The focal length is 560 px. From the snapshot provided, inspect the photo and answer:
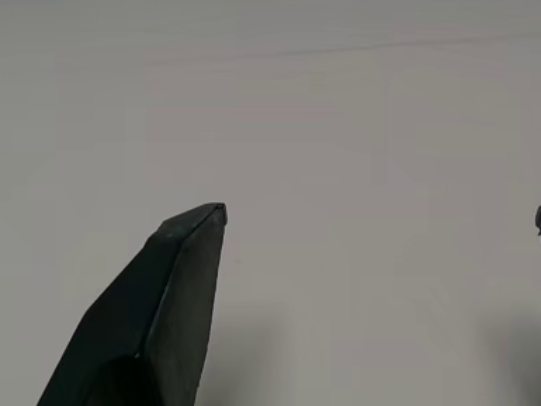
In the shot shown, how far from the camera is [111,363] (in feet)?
0.26

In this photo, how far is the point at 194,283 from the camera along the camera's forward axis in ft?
0.35

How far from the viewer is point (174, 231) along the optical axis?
10.6cm

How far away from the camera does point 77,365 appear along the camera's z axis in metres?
0.08

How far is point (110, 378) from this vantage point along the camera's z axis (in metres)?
0.08

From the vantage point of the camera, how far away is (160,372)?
0.281ft

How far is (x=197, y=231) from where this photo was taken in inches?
4.30

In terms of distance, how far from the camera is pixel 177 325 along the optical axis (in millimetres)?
96

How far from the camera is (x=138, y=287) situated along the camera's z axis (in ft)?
0.30
